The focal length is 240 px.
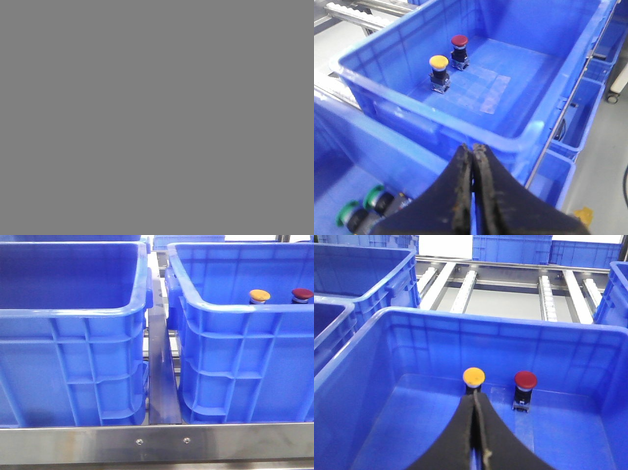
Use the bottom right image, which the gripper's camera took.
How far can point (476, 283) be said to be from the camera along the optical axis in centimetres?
101.1

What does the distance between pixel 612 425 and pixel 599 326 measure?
0.16 metres

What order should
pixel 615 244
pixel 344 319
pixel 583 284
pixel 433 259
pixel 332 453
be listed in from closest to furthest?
1. pixel 332 453
2. pixel 344 319
3. pixel 583 284
4. pixel 433 259
5. pixel 615 244

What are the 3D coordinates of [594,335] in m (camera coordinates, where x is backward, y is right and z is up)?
(-0.380, 0.192, 0.019)

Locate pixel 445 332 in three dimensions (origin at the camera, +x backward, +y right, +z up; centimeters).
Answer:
(-42.5, -4.8, 2.6)

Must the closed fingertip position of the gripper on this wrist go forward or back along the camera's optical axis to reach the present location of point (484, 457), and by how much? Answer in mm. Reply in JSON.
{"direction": "back", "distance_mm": 50}

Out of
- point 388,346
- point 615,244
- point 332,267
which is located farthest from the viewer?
point 615,244

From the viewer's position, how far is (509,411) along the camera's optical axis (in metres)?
0.44

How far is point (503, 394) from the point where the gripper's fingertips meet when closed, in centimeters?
36.1

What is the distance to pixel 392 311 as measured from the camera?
41.6 cm

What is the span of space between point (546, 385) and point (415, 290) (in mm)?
456

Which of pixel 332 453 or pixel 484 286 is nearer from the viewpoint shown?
pixel 332 453

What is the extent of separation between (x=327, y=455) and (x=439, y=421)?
174mm

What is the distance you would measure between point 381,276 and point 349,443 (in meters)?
0.53

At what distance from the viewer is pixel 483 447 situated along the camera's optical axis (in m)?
0.07

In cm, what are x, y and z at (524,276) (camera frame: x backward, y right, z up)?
(-96.6, 20.6, 28.6)

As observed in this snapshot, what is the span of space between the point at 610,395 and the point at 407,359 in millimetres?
372

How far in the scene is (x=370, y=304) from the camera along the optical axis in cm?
47.2

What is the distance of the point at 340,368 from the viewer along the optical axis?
0.32m

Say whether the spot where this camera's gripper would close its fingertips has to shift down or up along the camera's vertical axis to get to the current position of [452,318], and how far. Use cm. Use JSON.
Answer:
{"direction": "up", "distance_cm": 8.1}

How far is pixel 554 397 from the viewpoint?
463mm

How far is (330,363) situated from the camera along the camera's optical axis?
317 millimetres

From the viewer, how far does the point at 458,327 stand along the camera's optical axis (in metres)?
0.41

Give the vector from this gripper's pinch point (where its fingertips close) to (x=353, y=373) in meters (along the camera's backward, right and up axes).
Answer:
(-0.229, -0.171, -0.006)

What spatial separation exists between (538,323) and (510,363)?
0.10m

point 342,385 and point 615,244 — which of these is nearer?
point 342,385

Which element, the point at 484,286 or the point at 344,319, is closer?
the point at 344,319
